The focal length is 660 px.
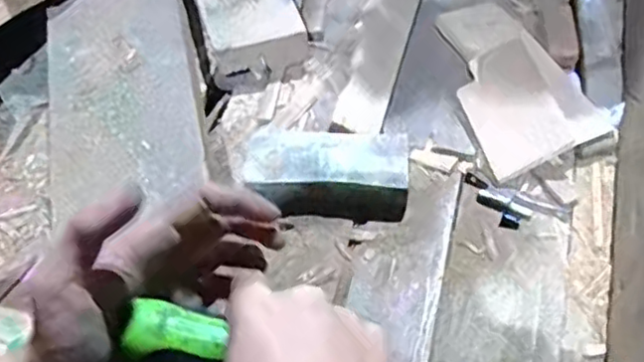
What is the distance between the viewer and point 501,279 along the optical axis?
2.059ft

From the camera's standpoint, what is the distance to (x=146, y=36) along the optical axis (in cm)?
73.1

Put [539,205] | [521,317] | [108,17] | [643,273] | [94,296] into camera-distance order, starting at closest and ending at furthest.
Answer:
[94,296] < [643,273] < [521,317] < [539,205] < [108,17]

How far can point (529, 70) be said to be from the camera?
68.8 cm

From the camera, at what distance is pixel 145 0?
2.508 ft

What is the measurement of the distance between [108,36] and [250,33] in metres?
0.156

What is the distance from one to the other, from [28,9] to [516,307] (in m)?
0.617

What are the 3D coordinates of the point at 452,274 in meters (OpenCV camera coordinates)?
(0.124, 0.089, 0.632)

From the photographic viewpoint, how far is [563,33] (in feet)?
2.611

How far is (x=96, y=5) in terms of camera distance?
2.550 ft

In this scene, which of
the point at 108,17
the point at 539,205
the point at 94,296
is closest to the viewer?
the point at 94,296

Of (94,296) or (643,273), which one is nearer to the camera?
(94,296)

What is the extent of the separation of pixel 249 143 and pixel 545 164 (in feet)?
1.008

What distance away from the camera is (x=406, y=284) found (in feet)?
2.061

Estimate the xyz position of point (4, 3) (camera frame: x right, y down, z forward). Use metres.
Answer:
(-0.353, -0.197, 0.738)

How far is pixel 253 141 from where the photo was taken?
2.263ft

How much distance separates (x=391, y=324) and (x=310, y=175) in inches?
6.47

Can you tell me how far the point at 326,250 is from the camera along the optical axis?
25.78 inches

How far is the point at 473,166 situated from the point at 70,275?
1.590ft

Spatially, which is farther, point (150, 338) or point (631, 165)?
point (631, 165)

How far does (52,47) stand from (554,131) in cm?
54.1

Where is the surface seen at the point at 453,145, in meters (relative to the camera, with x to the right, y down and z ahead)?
(0.141, -0.038, 0.710)

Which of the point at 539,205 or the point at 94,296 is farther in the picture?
the point at 539,205
